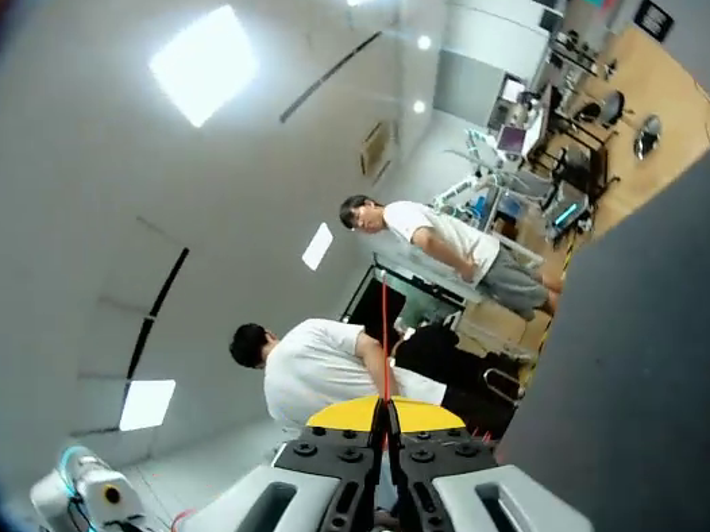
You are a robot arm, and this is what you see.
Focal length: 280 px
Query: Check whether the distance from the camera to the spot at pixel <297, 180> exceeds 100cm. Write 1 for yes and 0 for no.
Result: 1
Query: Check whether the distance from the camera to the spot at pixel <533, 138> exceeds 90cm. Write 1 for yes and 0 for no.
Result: 1
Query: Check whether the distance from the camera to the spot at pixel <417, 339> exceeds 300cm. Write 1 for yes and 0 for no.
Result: 0
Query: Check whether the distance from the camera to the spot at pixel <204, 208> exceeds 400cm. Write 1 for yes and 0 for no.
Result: 0
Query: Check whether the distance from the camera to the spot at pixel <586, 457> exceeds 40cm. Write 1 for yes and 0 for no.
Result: 0
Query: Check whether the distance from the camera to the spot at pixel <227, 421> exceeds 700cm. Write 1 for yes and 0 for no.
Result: 0
